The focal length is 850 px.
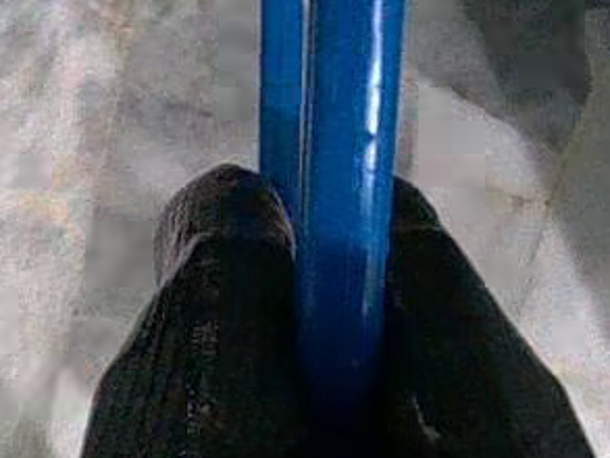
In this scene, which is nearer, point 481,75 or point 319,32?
point 319,32

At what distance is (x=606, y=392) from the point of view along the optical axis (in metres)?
0.781

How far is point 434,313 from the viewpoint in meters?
0.067

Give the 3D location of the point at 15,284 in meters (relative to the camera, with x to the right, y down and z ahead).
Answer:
(-0.267, 0.051, 0.761)

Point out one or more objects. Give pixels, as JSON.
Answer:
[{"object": "blue hanger", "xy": [338, 1]}]

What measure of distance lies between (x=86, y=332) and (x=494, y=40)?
1.669ft

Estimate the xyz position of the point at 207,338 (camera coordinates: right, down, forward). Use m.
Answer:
(-0.007, 0.008, 0.062)

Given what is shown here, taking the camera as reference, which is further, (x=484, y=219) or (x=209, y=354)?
(x=484, y=219)

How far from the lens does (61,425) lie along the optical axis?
72.9 centimetres

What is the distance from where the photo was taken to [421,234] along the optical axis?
7.8 cm

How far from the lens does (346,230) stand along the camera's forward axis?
2.43 inches

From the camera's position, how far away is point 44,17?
2.784 ft

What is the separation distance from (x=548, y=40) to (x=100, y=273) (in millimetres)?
518

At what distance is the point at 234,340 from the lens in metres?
0.062

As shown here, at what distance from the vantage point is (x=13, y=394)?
73.1cm

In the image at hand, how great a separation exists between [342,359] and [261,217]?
0.071 feet

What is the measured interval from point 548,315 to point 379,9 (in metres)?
0.776
